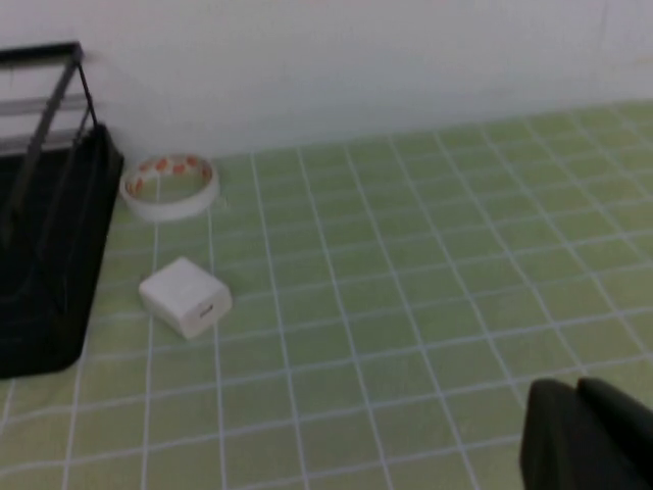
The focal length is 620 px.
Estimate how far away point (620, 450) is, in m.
0.090
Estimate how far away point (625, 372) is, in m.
0.420
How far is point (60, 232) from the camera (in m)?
0.523
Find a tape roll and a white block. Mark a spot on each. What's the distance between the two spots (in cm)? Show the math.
Tape roll: at (153, 168), depth ≈ 62.3 cm
White block: at (182, 295), depth ≈ 45.9 cm
Gap in the image plane ≈ 13.5 cm
Depth gap = 62.3 − 45.9 = 16.4 cm
Straight-line distance = √(gap in the image plane² + depth gap²) = √(13.5² + 16.4²) = 21.2 cm
